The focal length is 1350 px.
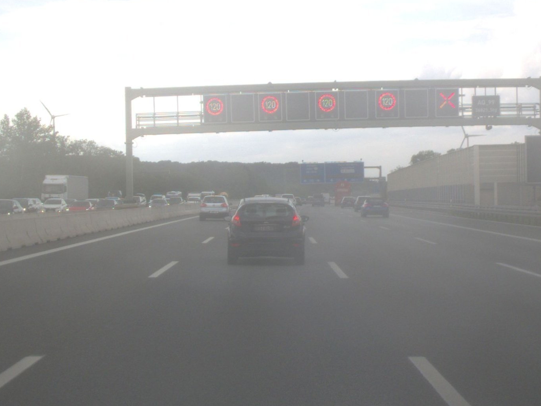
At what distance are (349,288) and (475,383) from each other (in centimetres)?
1147

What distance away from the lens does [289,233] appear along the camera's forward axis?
2708 cm

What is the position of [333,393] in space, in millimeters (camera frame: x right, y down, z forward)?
(490, 1466, 10472)

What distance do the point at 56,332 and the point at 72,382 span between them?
4100 millimetres

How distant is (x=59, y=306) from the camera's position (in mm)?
18145

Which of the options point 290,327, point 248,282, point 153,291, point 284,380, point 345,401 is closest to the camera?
point 345,401

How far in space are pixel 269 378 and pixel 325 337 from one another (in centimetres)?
324

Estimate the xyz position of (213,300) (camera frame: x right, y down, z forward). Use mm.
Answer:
(-820, 1393, 19482)

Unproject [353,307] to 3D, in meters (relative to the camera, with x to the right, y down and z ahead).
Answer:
(1.13, 1.42, 18.43)

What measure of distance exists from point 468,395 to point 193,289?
11515 mm

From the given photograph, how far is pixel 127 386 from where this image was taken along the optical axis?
1063 cm

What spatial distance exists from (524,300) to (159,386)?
9854mm

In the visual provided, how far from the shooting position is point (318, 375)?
37.3ft

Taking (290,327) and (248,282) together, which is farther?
(248,282)

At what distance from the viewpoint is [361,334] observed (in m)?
14.8

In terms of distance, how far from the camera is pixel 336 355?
42.2ft

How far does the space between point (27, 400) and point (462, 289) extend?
12.7m

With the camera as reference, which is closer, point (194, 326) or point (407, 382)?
point (407, 382)

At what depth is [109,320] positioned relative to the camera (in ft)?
53.8

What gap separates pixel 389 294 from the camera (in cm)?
2070

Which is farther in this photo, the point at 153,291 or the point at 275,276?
the point at 275,276

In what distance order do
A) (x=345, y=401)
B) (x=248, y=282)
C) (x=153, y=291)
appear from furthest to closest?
(x=248, y=282) → (x=153, y=291) → (x=345, y=401)

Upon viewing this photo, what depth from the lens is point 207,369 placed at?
11.8 meters
